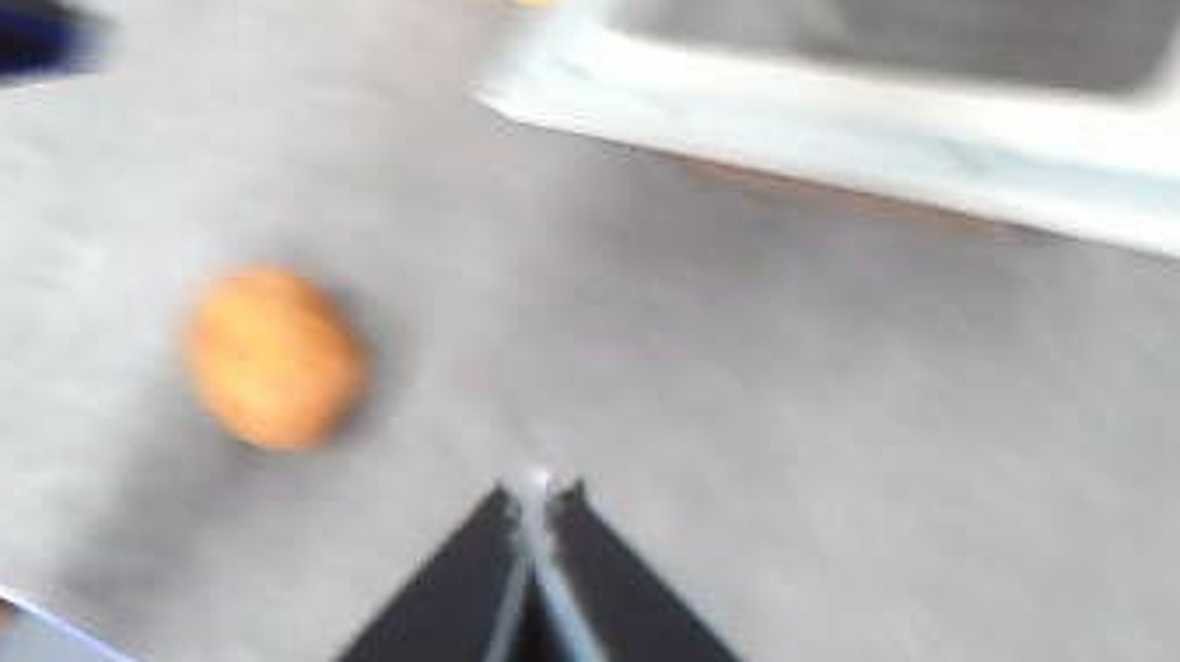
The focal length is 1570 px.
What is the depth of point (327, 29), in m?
0.77
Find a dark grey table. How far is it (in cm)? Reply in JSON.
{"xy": [905, 436], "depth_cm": 50.2}
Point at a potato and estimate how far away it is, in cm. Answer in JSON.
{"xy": [278, 359], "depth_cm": 60.2}
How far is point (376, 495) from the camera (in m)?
0.61
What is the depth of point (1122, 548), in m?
0.45
